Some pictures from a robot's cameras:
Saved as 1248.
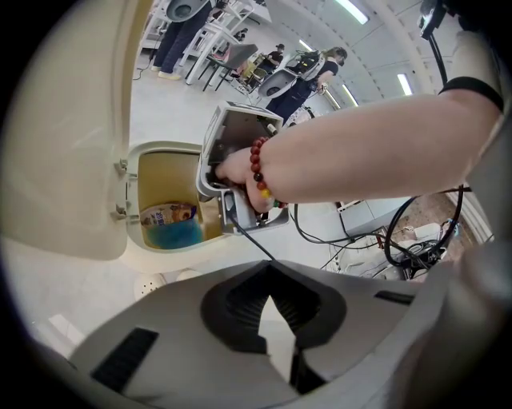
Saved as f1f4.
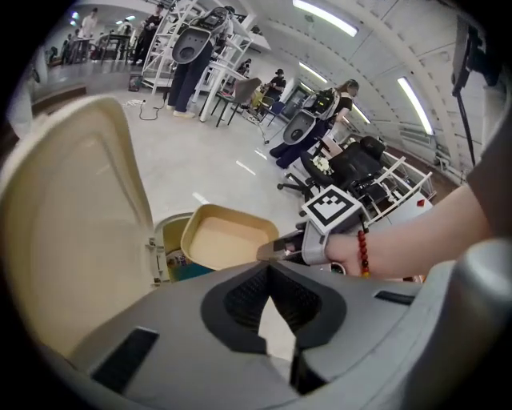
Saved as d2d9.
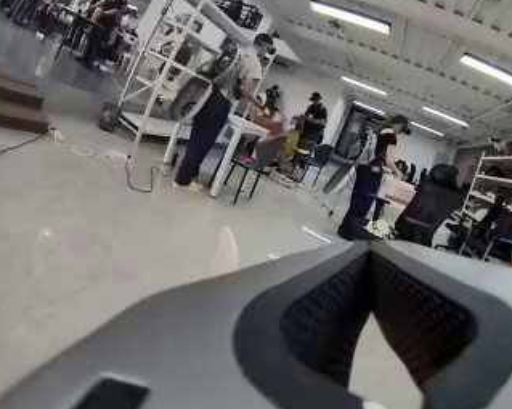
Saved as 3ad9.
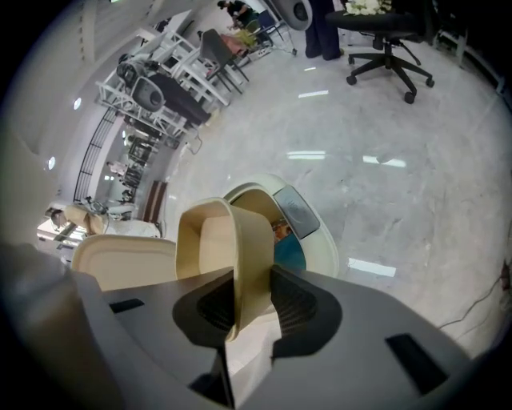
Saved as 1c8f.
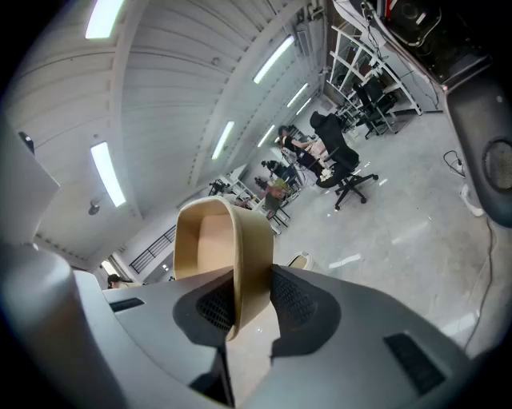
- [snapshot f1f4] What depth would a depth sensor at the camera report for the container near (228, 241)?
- I'd estimate 22.1 cm.
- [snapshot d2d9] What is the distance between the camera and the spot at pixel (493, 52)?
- Somewhere near 150.3 cm.
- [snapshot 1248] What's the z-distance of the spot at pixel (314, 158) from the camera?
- I'd estimate 8.0 cm.
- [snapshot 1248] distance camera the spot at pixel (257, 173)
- Roughly 11.3 cm.
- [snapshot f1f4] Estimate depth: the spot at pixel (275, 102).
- 267.4 cm, roughly.
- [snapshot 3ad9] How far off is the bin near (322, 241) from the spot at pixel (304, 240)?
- approx 1.7 cm
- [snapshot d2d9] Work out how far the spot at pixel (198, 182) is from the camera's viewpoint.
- About 243.9 cm from the camera.
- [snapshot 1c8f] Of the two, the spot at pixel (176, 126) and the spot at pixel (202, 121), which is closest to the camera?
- The spot at pixel (176, 126), by the look of it.
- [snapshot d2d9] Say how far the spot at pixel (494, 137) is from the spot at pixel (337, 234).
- The distance is about 382.3 cm.
